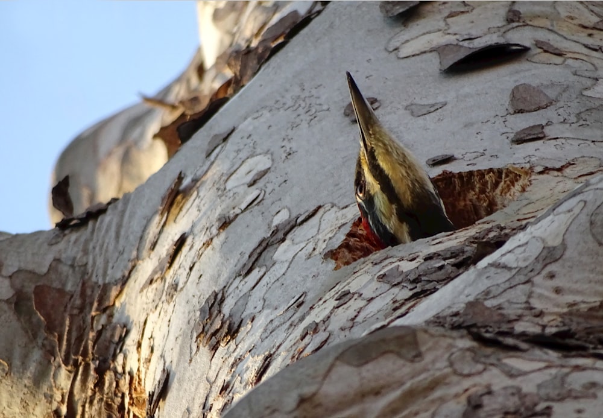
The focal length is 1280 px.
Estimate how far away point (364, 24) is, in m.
0.779
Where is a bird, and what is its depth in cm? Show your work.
Location: (392, 184)
Opposite edges: (345, 73), (415, 239)
Size in the image = sqrt((415 - 345)^2 + (239 - 73)^2) = 180 px
Physical size: about 9.5 cm
Depth = focal length * physical size / size in the image = 1280 * 9.5 / 180 = 67.6 cm
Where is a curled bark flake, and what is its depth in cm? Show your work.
Location: (476, 56)
Opposite edges: (439, 60), (529, 49)
Size in the image = sqrt((529 - 439)^2 + (60 - 49)^2) = 91 px
Physical size: about 5.0 cm
Depth = focal length * physical size / size in the image = 1280 * 5.0 / 91 = 70.3 cm
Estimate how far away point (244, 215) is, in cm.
67.3
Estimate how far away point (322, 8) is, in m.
0.819
